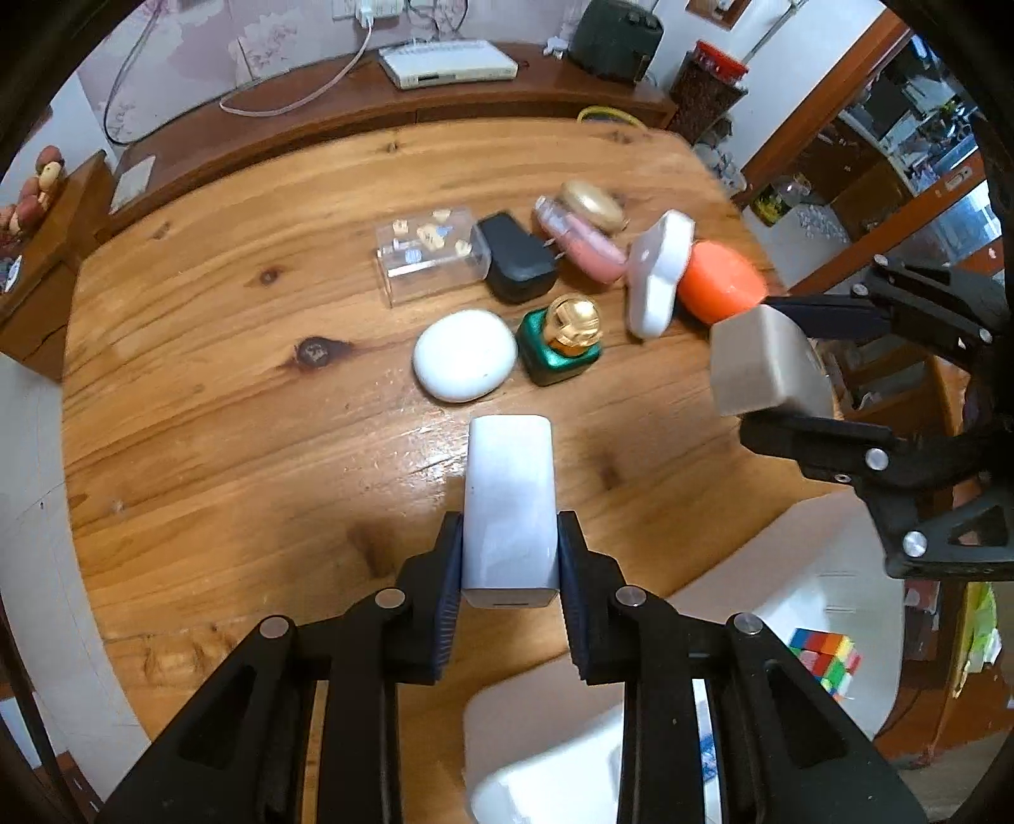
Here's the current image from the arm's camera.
Looking at the picture, what's the actual width of the gold cap at 571,330?
A: 2.8 cm
B: 1.4 cm
A
